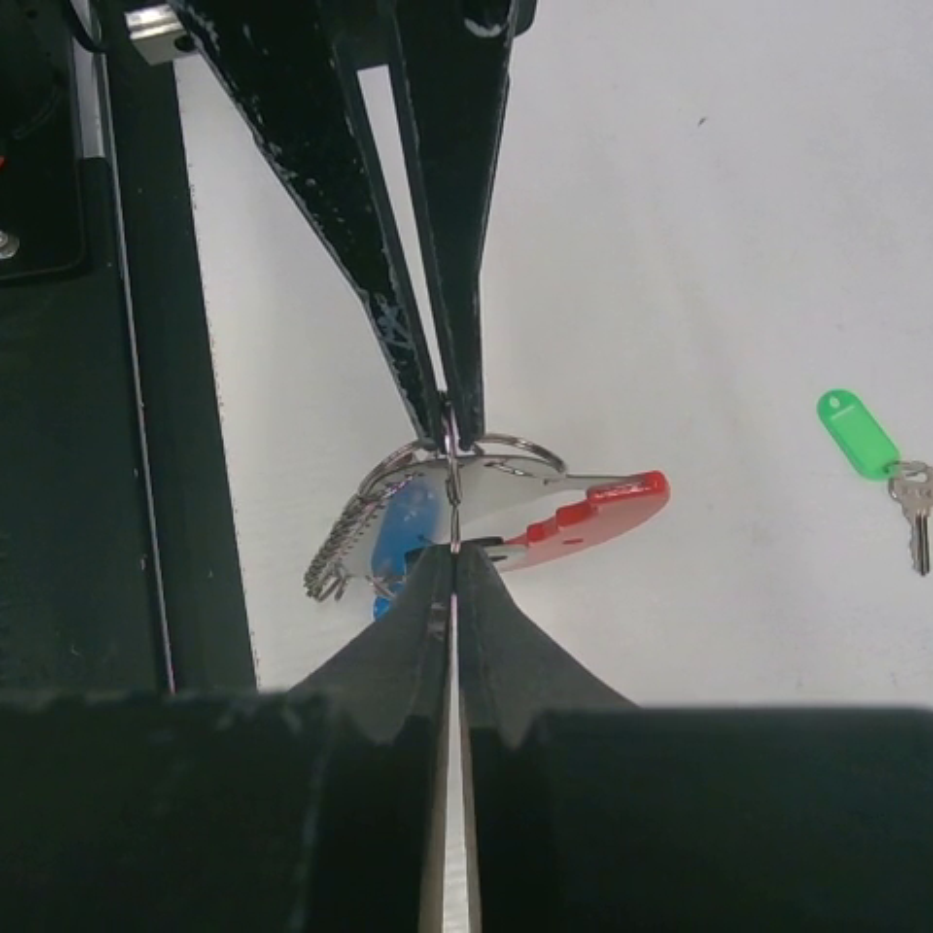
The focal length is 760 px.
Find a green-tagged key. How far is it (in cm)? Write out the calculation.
Location: (871, 451)
Edges: (825, 393), (890, 476)
Size in pixels = sqrt((890 - 825)^2 + (476 - 393)^2) = 105 px
True size: about 4.8 cm
Depth = focal length * true size / size in pixels = 760 * 4.8 / 105 = 34.7 cm
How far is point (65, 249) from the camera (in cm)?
34.6
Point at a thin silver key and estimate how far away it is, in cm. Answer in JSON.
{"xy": [914, 486], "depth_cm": 35.2}
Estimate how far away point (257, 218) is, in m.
0.369
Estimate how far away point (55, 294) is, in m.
0.344
